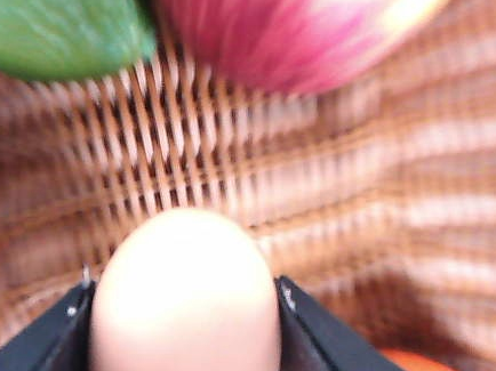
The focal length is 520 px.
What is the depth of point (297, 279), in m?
0.186
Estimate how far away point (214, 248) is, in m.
0.110
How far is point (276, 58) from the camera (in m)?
0.125
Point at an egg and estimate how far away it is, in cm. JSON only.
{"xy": [185, 325], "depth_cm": 10.3}
